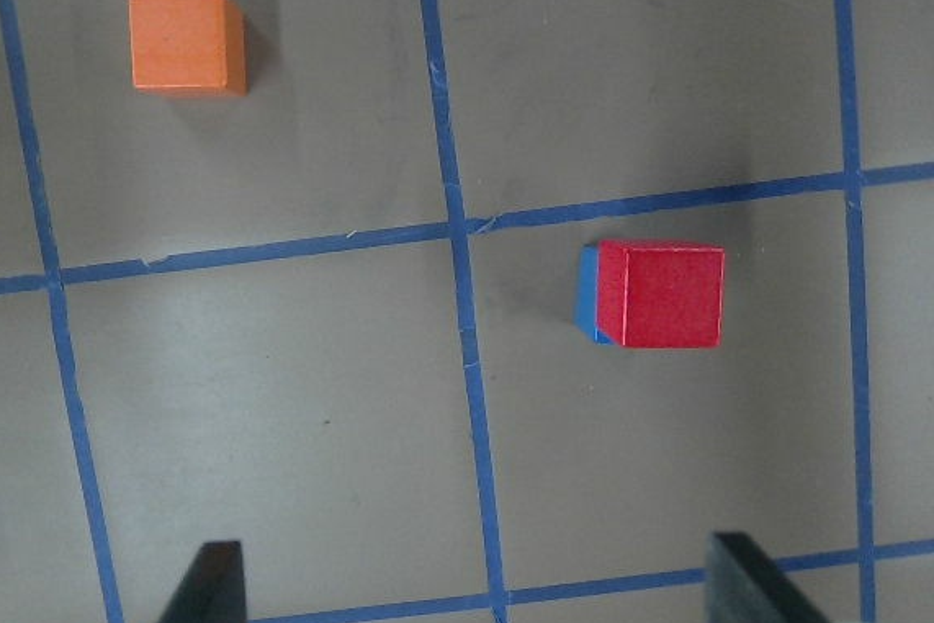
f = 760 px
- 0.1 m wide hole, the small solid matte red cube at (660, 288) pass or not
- Yes.
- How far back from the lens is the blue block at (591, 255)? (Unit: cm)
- 43.4 cm.
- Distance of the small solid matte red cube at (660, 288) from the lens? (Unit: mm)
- 366 mm.
